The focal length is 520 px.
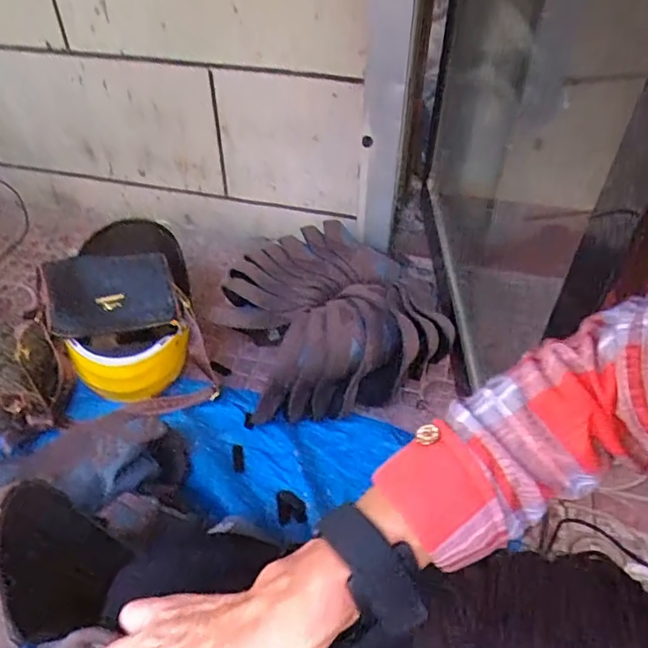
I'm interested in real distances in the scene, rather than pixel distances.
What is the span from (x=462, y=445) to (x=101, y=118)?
3.997 ft

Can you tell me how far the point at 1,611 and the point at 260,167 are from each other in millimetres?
1013

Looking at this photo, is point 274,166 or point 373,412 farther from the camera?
point 274,166

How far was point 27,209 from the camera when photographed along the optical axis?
1417 millimetres

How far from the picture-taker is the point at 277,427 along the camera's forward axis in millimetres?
928

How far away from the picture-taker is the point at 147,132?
1.200 meters

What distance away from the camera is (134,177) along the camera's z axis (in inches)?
51.41

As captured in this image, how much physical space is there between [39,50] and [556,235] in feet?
4.051

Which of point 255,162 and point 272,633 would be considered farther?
point 255,162

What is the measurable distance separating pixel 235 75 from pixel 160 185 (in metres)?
0.387

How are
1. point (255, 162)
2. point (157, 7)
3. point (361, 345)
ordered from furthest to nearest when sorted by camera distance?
point (255, 162) → point (157, 7) → point (361, 345)

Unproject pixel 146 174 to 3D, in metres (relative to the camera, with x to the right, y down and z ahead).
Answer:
(-0.438, -0.368, 1.292)

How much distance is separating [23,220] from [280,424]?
3.088 feet

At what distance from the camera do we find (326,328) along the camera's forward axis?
879 mm

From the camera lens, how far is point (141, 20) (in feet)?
3.453

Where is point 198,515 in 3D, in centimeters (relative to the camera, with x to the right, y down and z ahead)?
(-18.0, 27.6, 75.3)

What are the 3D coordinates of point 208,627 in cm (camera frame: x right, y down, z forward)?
(-5.5, 14.3, 24.7)

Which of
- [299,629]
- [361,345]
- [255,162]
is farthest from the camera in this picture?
[255,162]

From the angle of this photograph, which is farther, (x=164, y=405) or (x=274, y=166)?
(x=274, y=166)

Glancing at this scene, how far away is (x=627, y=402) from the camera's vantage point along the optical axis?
0.248 meters

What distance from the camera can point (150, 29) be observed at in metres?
1.068

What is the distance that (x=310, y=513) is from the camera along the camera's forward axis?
2.700 ft

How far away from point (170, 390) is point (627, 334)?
855mm
